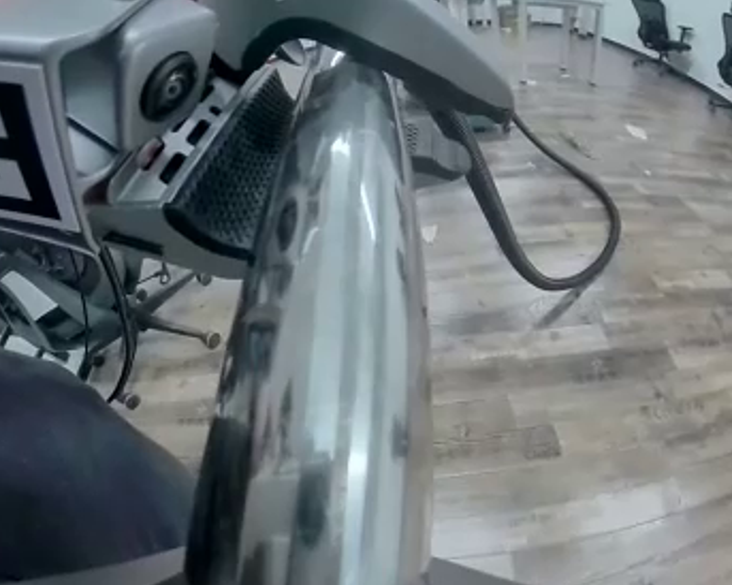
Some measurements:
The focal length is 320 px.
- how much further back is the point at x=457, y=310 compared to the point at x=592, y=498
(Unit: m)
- 0.431 metres
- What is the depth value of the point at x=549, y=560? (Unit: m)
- 0.557 metres
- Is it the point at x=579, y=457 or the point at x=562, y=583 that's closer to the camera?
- The point at x=562, y=583
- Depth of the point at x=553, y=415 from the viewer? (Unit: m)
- 0.803 metres
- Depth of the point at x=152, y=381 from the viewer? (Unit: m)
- 1.019 metres
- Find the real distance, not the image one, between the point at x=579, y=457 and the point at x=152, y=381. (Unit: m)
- 1.407 metres
